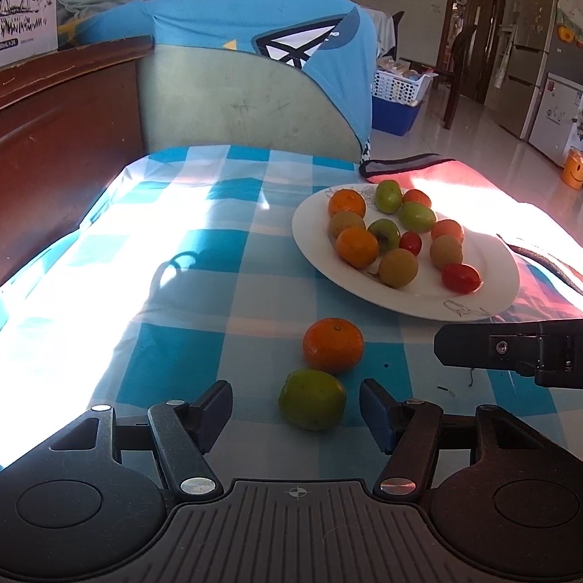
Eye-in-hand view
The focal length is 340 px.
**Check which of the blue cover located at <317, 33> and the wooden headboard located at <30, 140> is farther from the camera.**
The blue cover lies farther out.

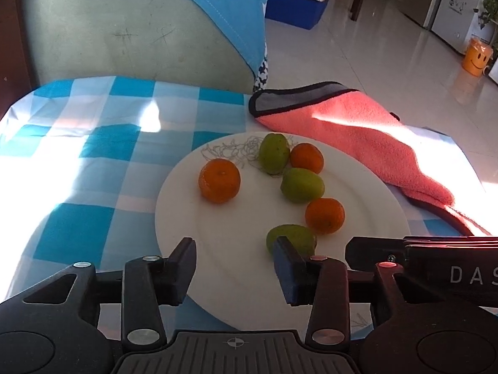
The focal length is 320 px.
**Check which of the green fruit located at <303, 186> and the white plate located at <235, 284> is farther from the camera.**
The green fruit lies farther out.

